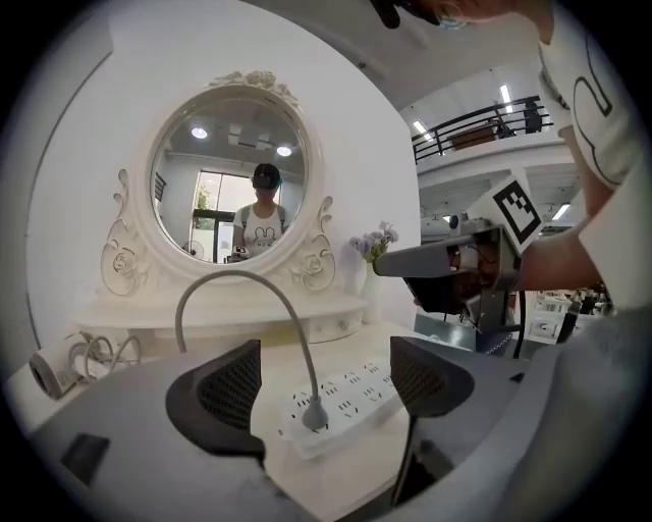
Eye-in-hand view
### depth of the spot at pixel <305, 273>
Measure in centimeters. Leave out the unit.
46

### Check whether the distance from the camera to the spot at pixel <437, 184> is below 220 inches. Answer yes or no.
yes

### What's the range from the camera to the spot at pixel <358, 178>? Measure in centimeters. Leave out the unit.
59

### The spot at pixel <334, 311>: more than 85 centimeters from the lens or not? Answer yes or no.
no

